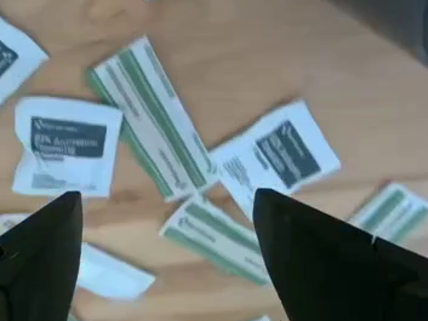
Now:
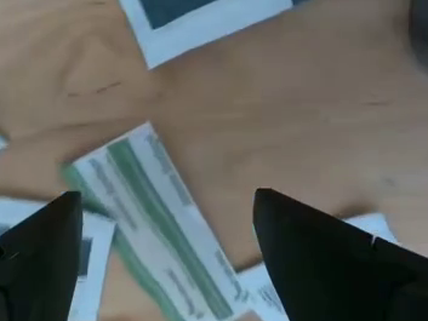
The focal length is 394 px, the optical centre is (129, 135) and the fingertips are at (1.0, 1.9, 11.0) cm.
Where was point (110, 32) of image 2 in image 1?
out of view
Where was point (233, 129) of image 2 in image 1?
[202, 41]
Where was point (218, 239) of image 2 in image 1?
[194, 124]
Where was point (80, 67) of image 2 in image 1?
[99, 0]
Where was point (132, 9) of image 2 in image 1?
out of view
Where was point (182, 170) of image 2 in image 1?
[168, 72]
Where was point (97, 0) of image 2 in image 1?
out of view
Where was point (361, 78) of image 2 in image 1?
[285, 6]
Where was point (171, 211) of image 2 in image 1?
[162, 103]
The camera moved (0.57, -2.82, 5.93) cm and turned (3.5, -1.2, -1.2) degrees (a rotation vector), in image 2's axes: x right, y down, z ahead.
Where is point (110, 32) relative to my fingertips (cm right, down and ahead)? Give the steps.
In image 1: out of view, so can't triangulate
Estimated depth: about 10.6 cm
Right of the camera = (x - centre x) * depth / focal length = (110 - 129) * 10.6 / 394 = -0.5 cm
Down from the camera = (y - centre y) * depth / focal length = (32 - 135) * 10.6 / 394 = -2.8 cm
From the fingertips = (right, down, depth) - fingertips = (-0.5, -2.8, 10.6) - (1.0, 1.9, 11.0) = (-1.5, -4.7, -0.4) cm
Is that point where the fingertips would close? no
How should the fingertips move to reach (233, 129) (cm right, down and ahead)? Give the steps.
In image 1: (202, 41)
Lens distortion: small
Without the rotation = (202, 41) rotated by (-3.5, 1.2, 1.2) degrees = (211, 67)
Disparity in y = 67 - 129 = -62 px
Pixels from centre = 67 - 135 = -68 px
Depth = (focal length * move down - pixels from centre * move ahead) / disparity = (394 * (-2.82) - (-68) * 5.93) / (-62) = (-1111.08 - (-403.24)) / (-62) = -707.84 / (-62) = 11.4 cm
Right of the camera = (x - centre x) * depth / focal length = (233 - 129) * 11.4 / 394 = 3.0 cm
Down from the camera = (y - centre y) * depth / focal length = (129 - 135) * 11.4 / 394 = -0.2 cm
From the fingertips = (right, down, depth) - fingertips = (3.0, -0.2, 11.4) - (1.0, 1.9, 11.0) = (2.0, -2.1, 0.4) cm
Is that point where the fingertips would close? maybe
